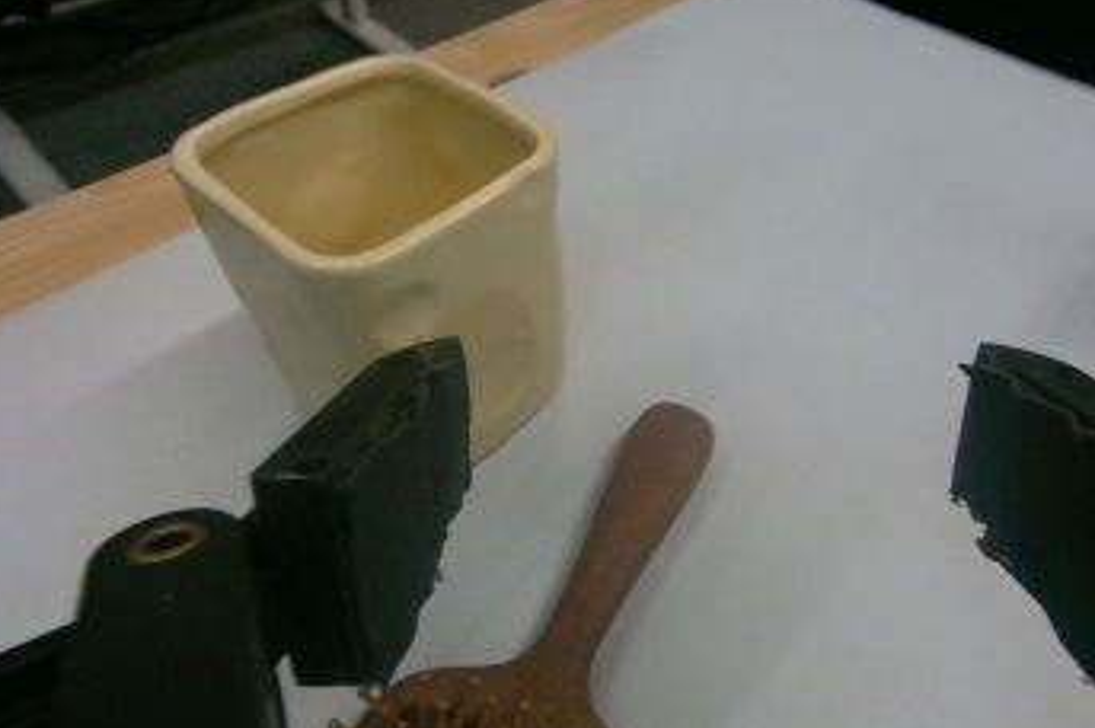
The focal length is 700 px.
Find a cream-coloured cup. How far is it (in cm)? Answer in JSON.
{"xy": [371, 177], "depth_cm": 23.1}
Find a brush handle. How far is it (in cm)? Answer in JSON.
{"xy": [668, 445], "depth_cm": 24.2}
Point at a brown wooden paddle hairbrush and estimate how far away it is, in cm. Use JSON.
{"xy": [521, 700], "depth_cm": 18.6}
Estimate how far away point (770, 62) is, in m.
0.45
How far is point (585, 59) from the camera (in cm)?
43.7
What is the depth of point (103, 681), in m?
0.05
